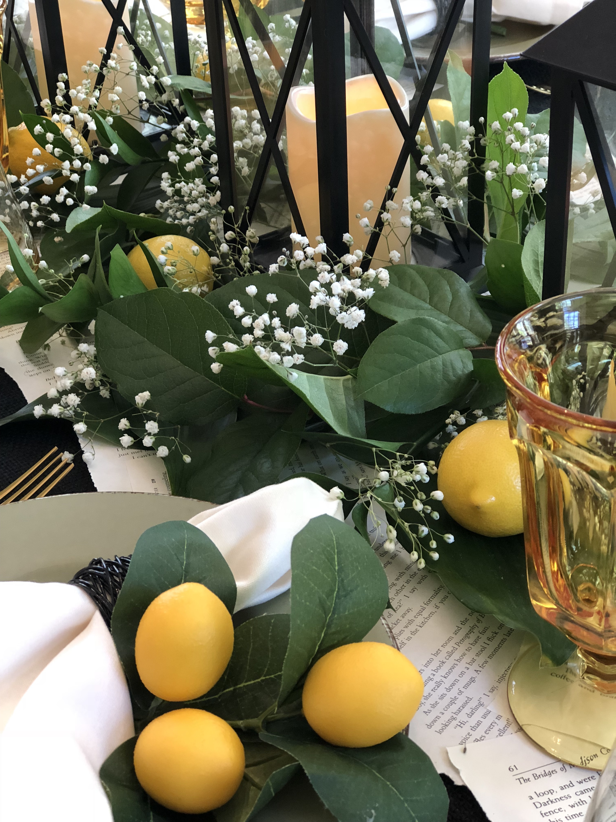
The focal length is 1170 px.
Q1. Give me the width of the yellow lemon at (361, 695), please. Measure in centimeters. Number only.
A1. 3.9

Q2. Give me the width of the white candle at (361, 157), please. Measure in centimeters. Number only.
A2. 7.0

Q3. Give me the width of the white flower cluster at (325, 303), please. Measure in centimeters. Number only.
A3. 9.4

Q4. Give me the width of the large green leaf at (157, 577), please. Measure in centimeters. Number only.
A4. 4.6

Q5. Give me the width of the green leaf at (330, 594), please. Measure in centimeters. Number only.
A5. 3.7

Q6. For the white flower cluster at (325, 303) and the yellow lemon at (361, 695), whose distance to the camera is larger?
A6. white flower cluster

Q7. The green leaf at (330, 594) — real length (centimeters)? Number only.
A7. 7.4

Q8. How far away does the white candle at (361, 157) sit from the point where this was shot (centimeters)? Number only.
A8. 71.4

